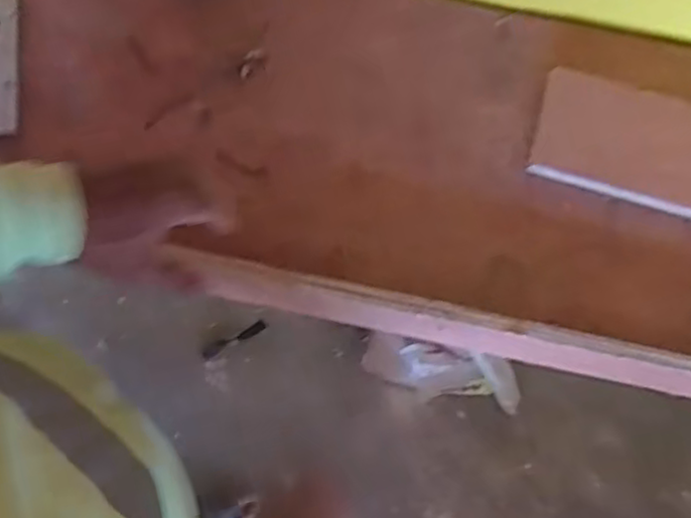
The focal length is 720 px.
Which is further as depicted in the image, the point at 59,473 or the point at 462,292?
the point at 462,292

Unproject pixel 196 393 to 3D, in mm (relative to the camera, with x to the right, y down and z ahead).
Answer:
(-296, 268, 1378)

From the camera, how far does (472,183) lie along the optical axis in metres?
0.713

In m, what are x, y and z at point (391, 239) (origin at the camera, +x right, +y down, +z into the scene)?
(0.040, -0.015, 0.695)

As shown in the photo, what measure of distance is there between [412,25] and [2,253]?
17.86 inches

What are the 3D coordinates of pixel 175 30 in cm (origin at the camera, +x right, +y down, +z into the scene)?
(-16.9, -21.9, 72.3)

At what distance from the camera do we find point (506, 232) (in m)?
0.703

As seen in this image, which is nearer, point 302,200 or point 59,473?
point 59,473

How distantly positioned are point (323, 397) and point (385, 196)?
76.3cm

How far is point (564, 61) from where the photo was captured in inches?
29.62

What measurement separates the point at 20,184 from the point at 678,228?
1.919 ft

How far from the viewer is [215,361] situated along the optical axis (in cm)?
138.7

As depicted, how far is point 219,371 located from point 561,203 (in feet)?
2.793

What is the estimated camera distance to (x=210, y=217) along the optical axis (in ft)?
1.744

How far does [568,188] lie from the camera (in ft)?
2.383

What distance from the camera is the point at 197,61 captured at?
0.709 meters

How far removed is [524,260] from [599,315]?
0.085m

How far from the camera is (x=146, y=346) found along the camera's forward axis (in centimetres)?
136.6

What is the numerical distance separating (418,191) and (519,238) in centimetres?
10.4

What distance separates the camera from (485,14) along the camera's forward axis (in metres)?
0.749
